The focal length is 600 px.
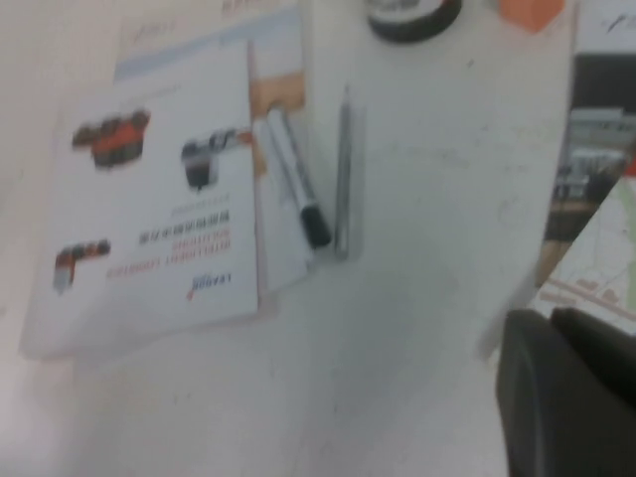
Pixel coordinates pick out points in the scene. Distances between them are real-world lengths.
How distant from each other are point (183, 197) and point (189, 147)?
0.176 feet

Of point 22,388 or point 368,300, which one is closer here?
point 368,300

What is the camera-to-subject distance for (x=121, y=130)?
59.9cm

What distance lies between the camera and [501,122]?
1.497 feet

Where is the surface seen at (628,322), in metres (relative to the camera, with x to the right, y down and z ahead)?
(0.183, 0.044, 0.348)

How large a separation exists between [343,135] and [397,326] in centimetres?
17.5

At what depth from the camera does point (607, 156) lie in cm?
41.0

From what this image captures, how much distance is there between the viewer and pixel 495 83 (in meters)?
0.47

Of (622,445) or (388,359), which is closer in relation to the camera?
(622,445)

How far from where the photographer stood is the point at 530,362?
3.88 inches

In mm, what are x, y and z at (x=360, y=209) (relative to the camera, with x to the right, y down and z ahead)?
(39, -28, 466)

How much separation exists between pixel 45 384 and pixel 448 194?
0.36 metres

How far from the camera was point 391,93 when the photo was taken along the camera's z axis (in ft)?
1.66

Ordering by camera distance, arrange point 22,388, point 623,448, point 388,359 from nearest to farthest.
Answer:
point 623,448, point 388,359, point 22,388

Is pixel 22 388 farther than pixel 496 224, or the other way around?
pixel 22 388

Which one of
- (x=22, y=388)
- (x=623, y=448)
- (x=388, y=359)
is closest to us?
(x=623, y=448)

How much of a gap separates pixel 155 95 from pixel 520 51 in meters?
0.34

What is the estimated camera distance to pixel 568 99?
44.5cm

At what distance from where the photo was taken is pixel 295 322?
443mm

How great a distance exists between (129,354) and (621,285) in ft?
1.17

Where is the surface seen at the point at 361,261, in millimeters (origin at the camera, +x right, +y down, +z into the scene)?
(38, 12, 445)

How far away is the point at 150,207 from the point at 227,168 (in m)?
0.08

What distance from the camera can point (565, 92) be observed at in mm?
448
